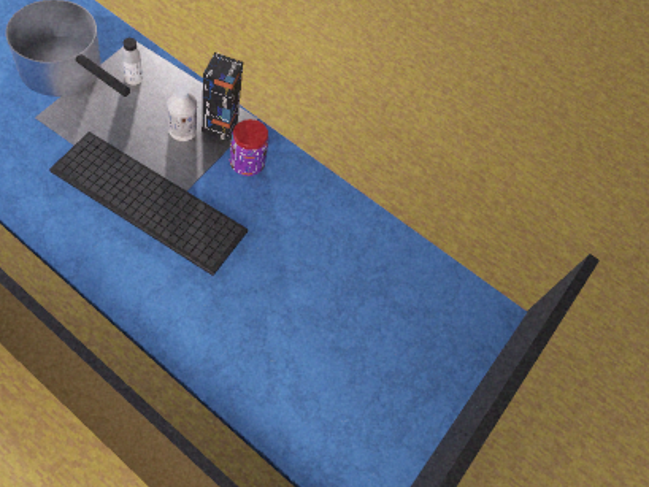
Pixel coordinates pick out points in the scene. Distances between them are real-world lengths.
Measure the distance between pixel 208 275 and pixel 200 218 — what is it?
128 mm

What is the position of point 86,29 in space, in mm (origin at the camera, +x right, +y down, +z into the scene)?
(-573, -516, 1559)

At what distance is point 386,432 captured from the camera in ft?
4.198

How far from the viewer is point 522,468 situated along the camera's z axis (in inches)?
85.90

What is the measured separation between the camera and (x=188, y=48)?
2790 millimetres

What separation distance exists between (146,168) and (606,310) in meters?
1.806

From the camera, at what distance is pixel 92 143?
1.449m

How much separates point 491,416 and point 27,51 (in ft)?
4.301

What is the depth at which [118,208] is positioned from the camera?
1.387m

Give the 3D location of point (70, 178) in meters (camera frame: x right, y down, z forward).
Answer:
(-0.546, -0.140, 1.401)

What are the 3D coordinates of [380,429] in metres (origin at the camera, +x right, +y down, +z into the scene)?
(0.102, 0.345, 1.280)

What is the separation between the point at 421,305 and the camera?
141.9 cm

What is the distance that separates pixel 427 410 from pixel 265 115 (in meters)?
1.664

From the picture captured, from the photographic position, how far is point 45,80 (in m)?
1.463

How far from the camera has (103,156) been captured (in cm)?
143.9

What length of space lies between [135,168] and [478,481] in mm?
1436

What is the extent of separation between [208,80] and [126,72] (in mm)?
282

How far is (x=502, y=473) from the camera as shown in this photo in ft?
7.096
